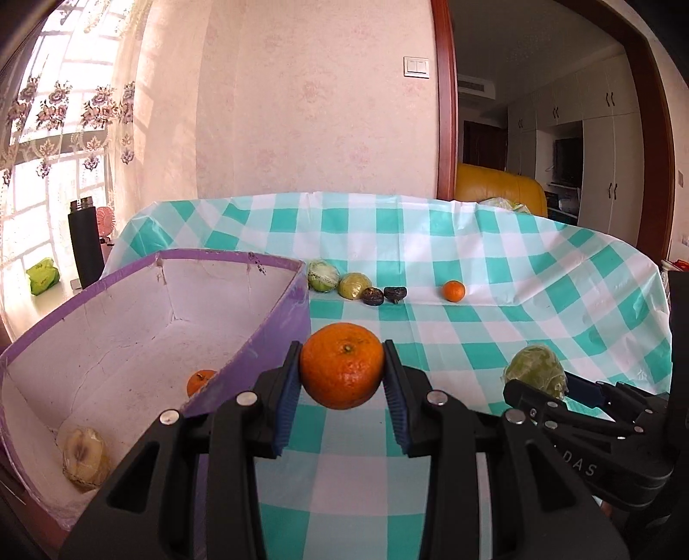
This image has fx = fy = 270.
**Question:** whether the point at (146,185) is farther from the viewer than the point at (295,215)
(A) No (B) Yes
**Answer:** B

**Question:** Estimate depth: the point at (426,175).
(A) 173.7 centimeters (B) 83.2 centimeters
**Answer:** B

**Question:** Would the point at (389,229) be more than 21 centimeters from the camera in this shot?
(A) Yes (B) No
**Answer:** A

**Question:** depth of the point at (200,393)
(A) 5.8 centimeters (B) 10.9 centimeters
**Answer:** B

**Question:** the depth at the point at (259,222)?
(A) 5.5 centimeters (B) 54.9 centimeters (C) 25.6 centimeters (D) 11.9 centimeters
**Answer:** B

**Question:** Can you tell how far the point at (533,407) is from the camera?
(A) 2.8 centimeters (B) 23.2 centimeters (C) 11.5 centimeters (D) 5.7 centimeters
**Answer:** C

